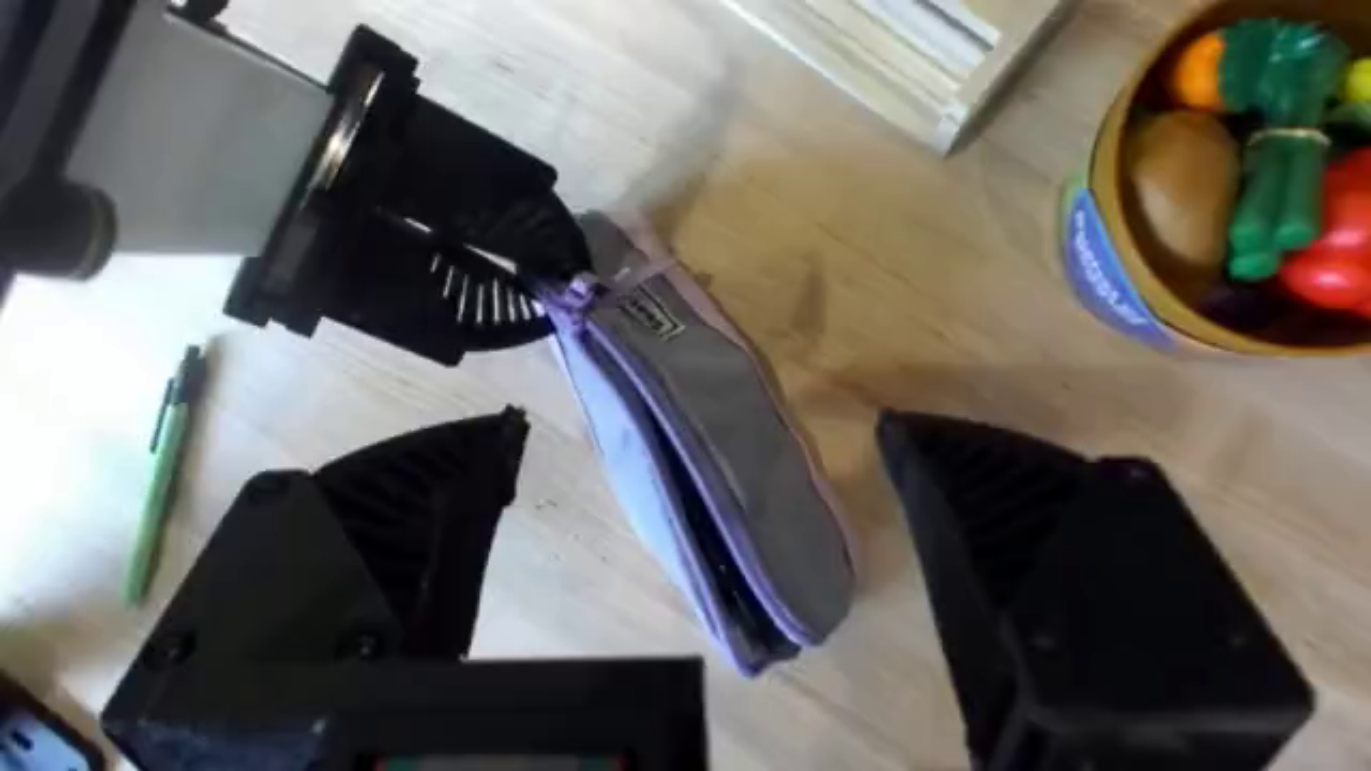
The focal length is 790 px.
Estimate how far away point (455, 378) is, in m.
0.417
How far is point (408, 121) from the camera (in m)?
0.258
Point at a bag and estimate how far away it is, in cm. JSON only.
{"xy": [720, 489], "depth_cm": 30.3}
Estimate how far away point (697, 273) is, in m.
0.402
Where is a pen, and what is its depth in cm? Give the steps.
Location: (187, 384)
Edge pixels: (125, 602), (194, 348)
Span in the image = sqrt((194 - 125)^2 + (602 - 348)^2) = 263 px
Actual span ≈ 14.5 cm
Depth = focal length * actual span / span in the image = 790 * 14.5 / 263 = 43.6 cm
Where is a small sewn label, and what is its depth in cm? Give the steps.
Location: (639, 307)
Edge pixels: (630, 296), (671, 337)
Span in the image = sqrt((671 - 630)^2 + (337 - 296)^2) = 58 px
Actual span ≈ 2.4 cm
Depth = focal length * actual span / span in the image = 790 * 2.4 / 58 = 32.7 cm
